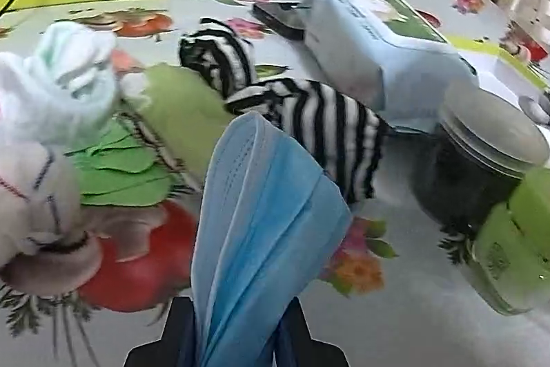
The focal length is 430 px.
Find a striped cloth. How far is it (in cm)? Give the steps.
Location: (330, 124)
Endpoints: (263, 83), (375, 168)
Apparent span = sqrt((375 - 263)**2 + (168 - 83)**2) = 141 px
Physical span ~ 6.8 cm
Distance = focal length * physical span / apparent span = 430 * 6.8 / 141 = 20.7 cm
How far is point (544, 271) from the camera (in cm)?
15.1
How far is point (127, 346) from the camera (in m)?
0.151
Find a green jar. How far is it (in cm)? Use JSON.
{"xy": [534, 239], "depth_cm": 15.2}
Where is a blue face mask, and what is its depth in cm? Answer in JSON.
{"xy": [273, 220], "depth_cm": 11.6}
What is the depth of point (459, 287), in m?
0.187
